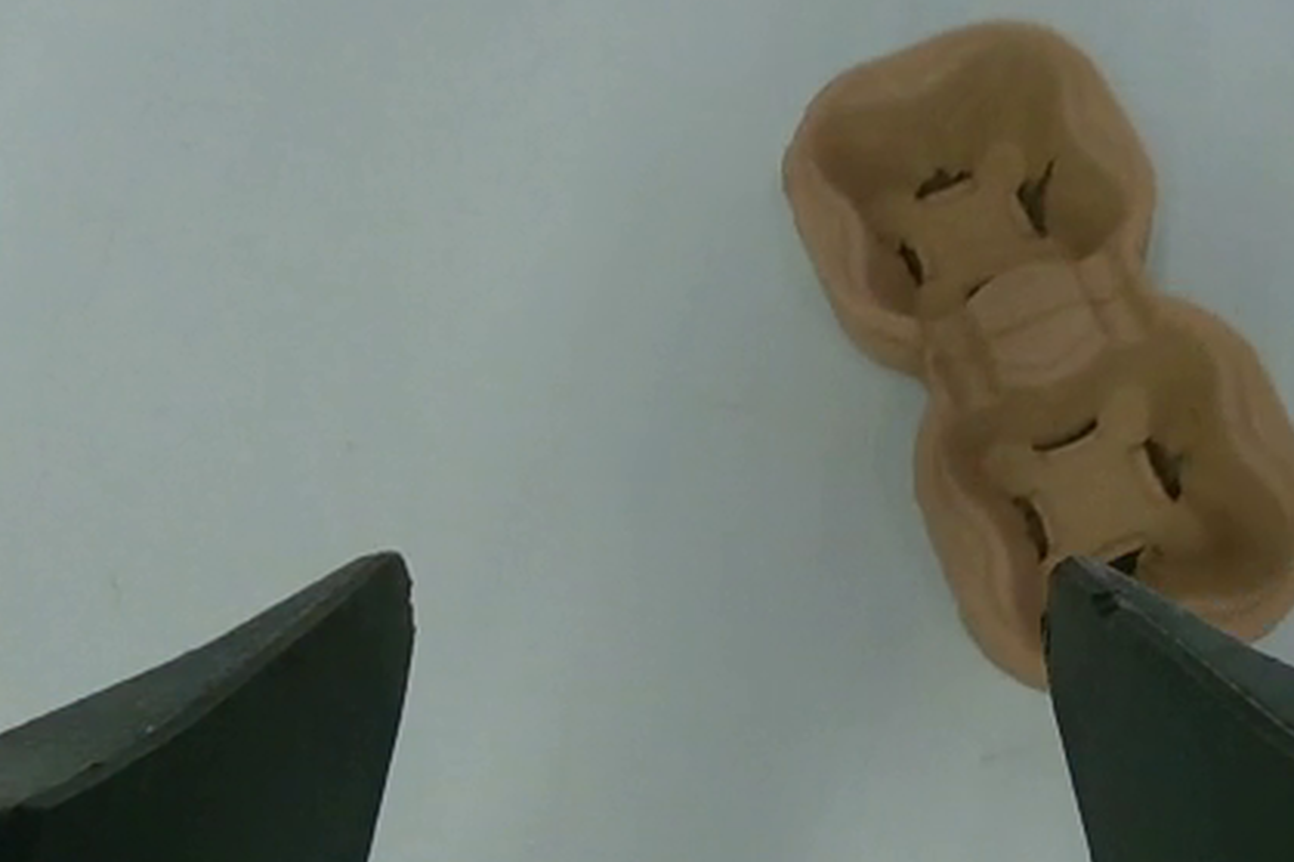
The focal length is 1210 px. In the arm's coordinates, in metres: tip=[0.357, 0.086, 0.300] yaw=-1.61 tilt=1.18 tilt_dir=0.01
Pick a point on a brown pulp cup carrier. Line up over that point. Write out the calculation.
Brown pulp cup carrier: pixel (971, 171)
Spot straight below the gripper: (841, 720)
Gap right in the picture ~ 0.053 m
Gap up in the picture ~ 0.184 m
Picture right, in the arm's axes = (cos(yaw), sin(yaw)) = (cos(-1.61), sin(-1.61)) = (-0.039, -0.999)
Picture up, in the arm's axes = (-sin(yaw), cos(yaw)) = (0.999, -0.039)
Move = gap right * picture right + gap up * picture up = 0.053 * (-0.039, -0.999) + 0.184 * (0.999, -0.039) = (0.182, -0.060) m
Goal = tip + move = (0.357, 0.086) + (0.182, -0.060) = (0.539, 0.026) m
Length of the move = sqrt(0.182**2 + (-0.060)**2) = 0.192 m
Lined up before the move (within 0.02 m)? 0.192 >= 0.02, so no
